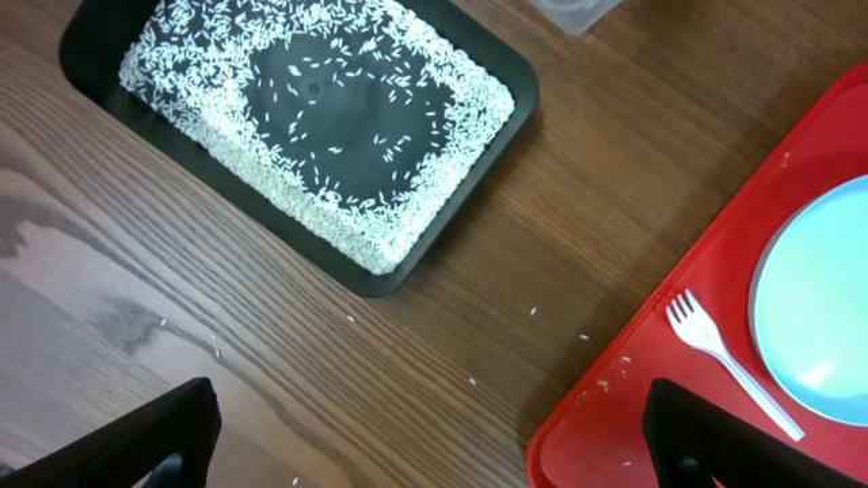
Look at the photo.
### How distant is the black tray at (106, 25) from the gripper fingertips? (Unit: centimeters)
34.9cm in a straight line.

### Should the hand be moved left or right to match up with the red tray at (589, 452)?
Right, no doubt.

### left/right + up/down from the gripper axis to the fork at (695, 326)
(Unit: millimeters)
Move 195mm right and 126mm down.

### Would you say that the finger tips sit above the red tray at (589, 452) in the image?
Yes.

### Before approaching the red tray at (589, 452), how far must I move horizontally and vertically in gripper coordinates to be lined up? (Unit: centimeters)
It's 12.3cm right and 22.7cm down.

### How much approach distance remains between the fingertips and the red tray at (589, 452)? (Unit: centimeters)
Close to 16.8cm.

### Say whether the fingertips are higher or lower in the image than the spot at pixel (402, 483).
The fingertips are higher in the image.

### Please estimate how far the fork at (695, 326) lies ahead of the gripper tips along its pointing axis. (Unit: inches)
7.8in along the approach axis.

